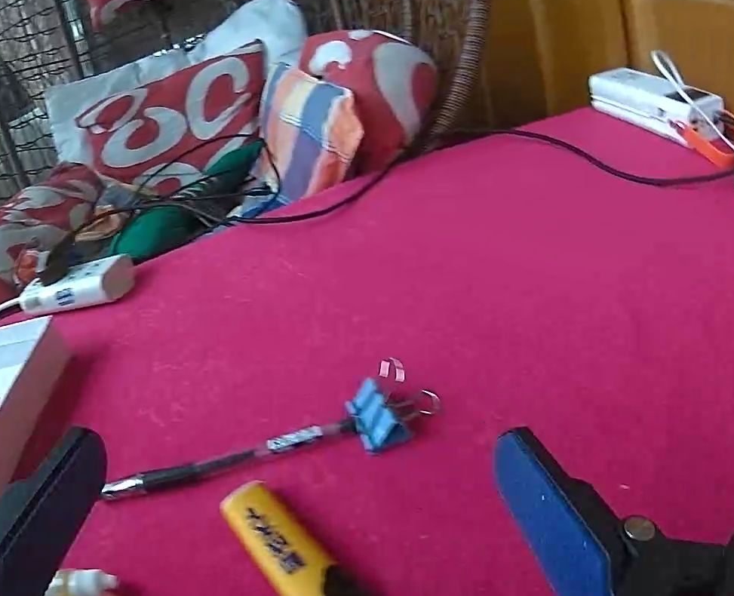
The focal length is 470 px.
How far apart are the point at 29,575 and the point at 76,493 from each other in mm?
25

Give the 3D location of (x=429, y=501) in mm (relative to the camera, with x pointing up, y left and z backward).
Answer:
(-84, -28, -179)

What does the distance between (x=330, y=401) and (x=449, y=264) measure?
125 millimetres

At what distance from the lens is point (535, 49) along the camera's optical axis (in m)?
0.57

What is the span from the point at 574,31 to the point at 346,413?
1.795 ft

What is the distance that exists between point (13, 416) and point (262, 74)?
0.73m

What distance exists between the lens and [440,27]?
525mm

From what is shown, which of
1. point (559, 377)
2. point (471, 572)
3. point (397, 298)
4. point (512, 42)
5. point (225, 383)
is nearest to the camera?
point (471, 572)

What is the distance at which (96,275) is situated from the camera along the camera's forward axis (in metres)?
0.37

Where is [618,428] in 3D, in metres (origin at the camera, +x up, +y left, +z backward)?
(-0.057, -0.114, -0.179)

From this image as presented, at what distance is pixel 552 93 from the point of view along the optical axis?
1.937 feet

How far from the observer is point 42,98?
0.75m

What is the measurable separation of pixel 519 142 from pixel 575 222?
0.510ft

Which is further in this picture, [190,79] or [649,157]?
[190,79]

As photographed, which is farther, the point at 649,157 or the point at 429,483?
the point at 649,157

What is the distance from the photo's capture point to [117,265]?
38.8 centimetres

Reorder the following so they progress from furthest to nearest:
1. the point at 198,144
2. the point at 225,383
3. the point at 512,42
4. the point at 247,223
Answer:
the point at 198,144, the point at 512,42, the point at 247,223, the point at 225,383

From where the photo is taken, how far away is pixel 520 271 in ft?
0.92

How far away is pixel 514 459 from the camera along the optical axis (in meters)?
0.10

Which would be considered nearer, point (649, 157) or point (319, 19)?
point (649, 157)

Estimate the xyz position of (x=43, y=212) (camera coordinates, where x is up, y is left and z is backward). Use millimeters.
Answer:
(127, 468, -551)

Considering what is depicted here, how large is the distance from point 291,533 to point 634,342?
188 mm

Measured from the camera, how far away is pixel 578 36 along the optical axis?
1.579 ft
